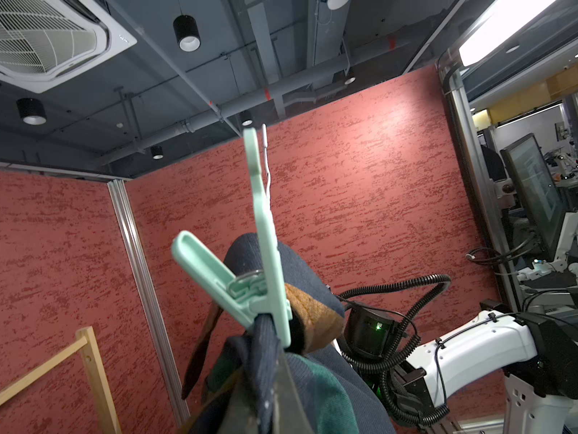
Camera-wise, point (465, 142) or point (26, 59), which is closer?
point (465, 142)
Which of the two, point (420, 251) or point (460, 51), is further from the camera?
point (420, 251)
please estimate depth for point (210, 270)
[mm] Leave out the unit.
86
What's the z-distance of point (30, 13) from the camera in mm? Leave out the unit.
1173
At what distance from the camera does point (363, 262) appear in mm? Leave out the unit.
743
